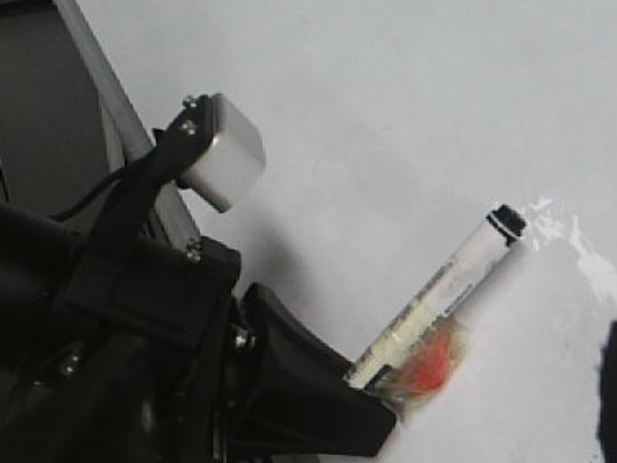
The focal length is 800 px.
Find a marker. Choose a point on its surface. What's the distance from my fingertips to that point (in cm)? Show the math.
Where the fingertips would meet: pixel (385, 386), depth ≈ 11.7 cm
Marker: pixel (499, 230), depth ≈ 32.6 cm
Forward = object depth − fingertip depth = 32.6 − 11.7 = 20.9 cm
Right of the fingertips ≈ 4.8 cm
Down from the fingertips ≈ -0.6 cm
Straight-line distance = √(forward² + right² + down²) = √(20.9² + 4.8² + (-0.6)²) = 21.5 cm
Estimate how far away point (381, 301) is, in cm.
37.0
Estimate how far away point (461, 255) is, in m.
0.33
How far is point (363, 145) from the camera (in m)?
0.42
